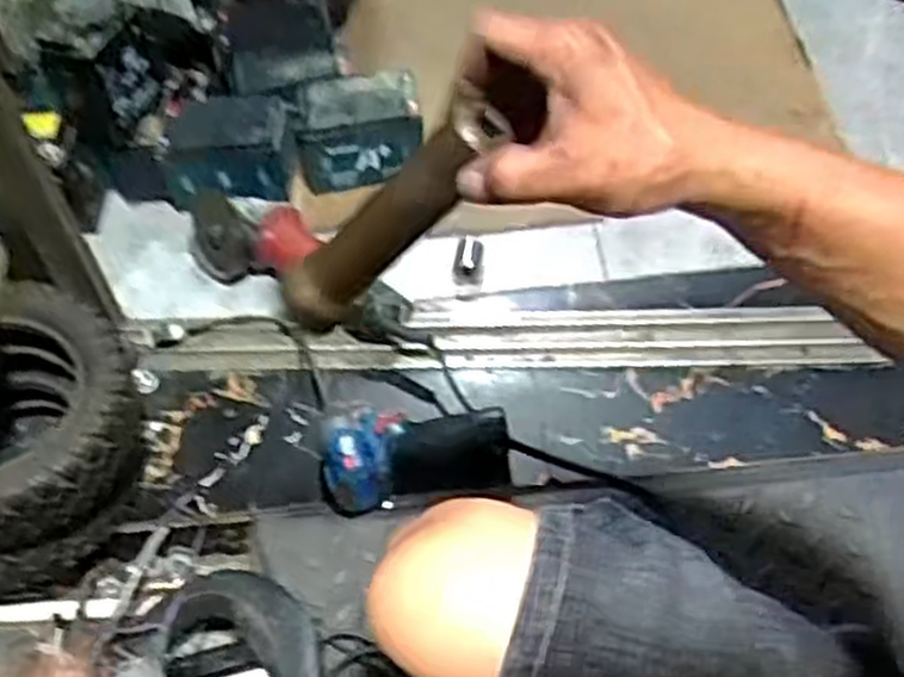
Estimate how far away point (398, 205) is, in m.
0.506
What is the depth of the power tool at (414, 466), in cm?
96.1
